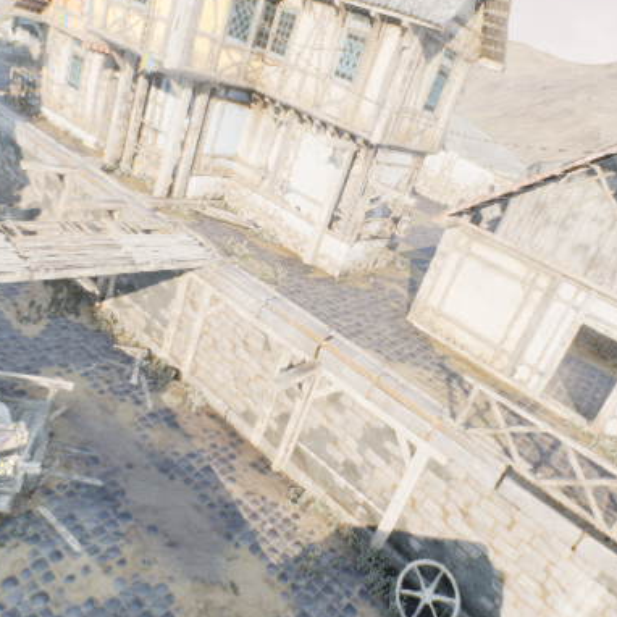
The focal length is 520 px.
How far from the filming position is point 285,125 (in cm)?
1536

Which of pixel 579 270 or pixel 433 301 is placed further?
pixel 433 301

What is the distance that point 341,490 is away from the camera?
11.6 m

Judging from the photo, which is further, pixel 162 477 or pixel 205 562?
pixel 162 477

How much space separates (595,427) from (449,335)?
3818mm

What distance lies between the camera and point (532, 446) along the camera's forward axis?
10.4 meters

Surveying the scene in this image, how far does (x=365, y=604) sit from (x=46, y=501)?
6.15 m

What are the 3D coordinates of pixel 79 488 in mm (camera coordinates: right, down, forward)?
(-4280, 3334, 10452)

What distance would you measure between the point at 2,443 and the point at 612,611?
9550 mm

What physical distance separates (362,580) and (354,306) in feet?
20.2

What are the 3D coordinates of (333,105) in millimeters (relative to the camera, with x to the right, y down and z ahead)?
(705, -5552, 13559)

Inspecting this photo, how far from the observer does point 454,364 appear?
1250 centimetres

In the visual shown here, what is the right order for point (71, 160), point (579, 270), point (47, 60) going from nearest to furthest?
point (579, 270), point (71, 160), point (47, 60)

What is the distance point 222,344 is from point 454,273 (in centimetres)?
609

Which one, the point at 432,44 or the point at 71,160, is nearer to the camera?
the point at 432,44

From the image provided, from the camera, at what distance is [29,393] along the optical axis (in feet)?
39.8

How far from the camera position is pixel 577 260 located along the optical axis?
11.0 meters

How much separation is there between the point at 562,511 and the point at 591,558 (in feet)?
2.47

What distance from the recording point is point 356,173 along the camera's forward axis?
46.5ft

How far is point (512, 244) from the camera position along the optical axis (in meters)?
11.7

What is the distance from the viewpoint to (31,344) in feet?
44.4

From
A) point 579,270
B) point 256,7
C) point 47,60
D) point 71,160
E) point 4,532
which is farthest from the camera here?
point 47,60

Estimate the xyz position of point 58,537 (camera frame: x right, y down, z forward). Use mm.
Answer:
(-4212, 3826, 9520)
